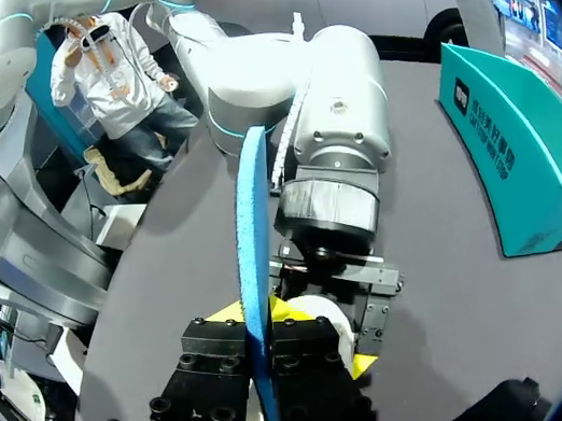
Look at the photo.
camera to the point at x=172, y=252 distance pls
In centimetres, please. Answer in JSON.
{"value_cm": 32.8}

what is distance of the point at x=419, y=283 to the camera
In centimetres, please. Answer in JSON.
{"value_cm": 21.5}

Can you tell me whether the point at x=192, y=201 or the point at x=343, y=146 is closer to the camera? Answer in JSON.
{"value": "point at x=343, y=146"}

